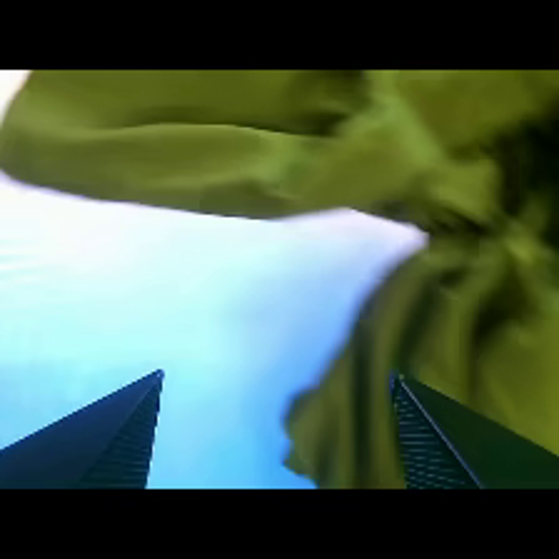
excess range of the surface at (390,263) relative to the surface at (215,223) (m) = 0.037
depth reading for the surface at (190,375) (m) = 0.229
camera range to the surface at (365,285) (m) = 0.268
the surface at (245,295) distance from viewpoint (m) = 0.242
